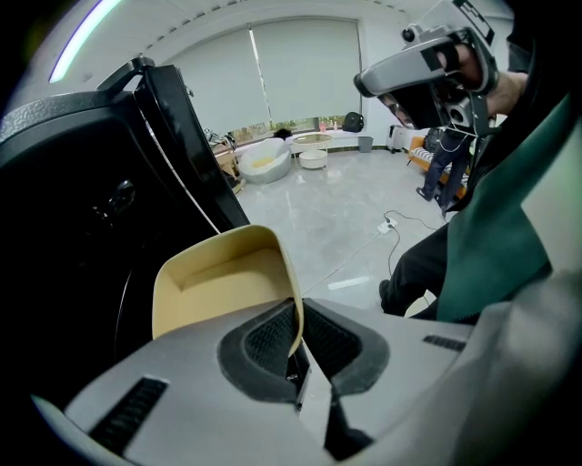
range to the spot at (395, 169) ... 1.87 metres.
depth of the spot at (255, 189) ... 1.94 metres.
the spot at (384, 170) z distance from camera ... 1.87 metres.
